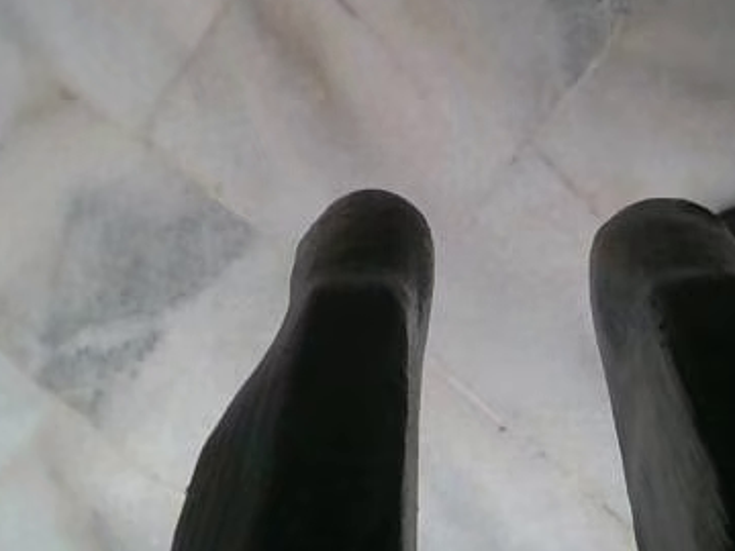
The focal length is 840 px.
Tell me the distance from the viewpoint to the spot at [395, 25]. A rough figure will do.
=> Along the camera's viewing axis, the spot at [395, 25] is 58 cm out.
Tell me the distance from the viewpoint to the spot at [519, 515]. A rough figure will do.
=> Along the camera's viewing axis, the spot at [519, 515] is 62 cm out.
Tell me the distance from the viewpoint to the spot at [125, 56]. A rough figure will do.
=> Along the camera's viewing axis, the spot at [125, 56] is 64 cm out.
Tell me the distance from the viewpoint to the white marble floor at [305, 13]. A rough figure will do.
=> Along the camera's viewing axis, the white marble floor at [305, 13] is 60 cm out.
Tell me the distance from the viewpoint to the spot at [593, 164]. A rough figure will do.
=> Along the camera's viewing axis, the spot at [593, 164] is 56 cm out.
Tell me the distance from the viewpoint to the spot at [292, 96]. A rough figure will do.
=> Along the camera's viewing axis, the spot at [292, 96] is 61 cm out.
